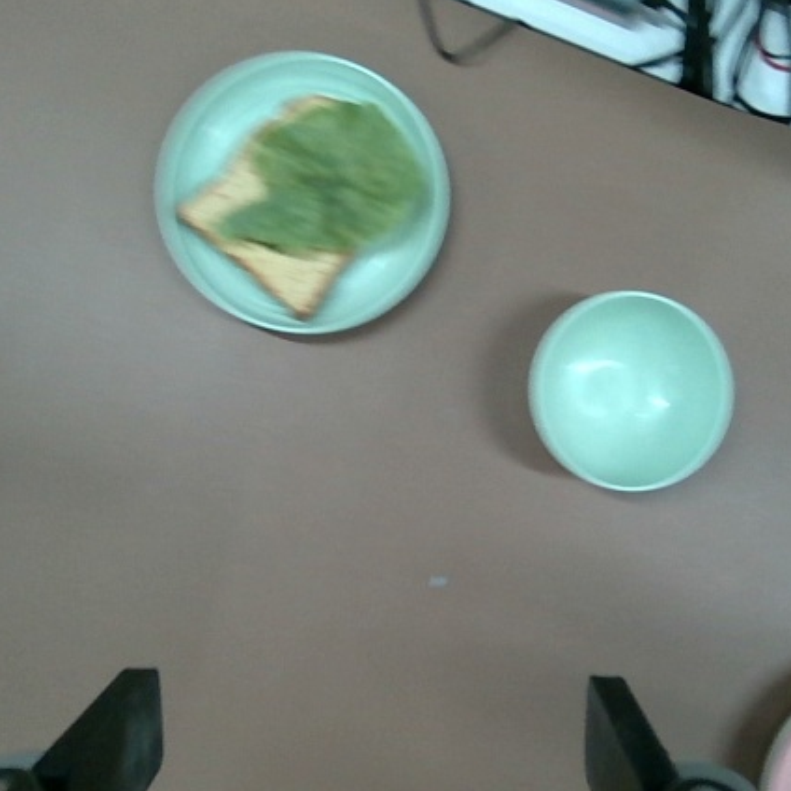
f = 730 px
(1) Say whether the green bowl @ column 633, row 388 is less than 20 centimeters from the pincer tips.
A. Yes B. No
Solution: B
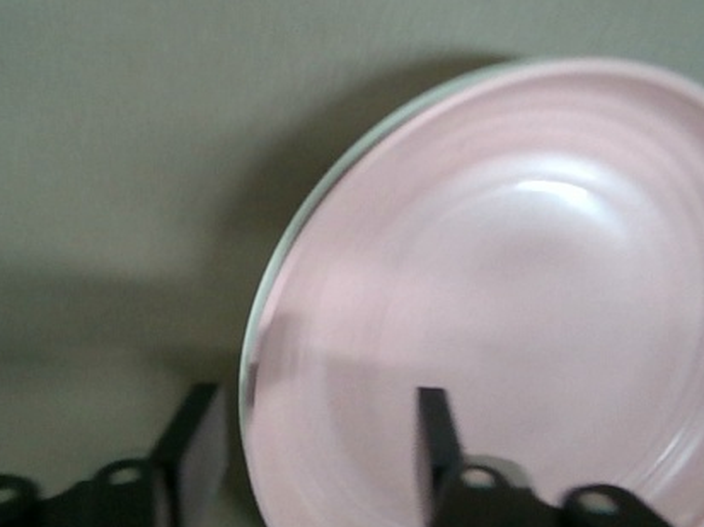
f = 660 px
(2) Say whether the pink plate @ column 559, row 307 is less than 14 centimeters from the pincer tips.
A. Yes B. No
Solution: A
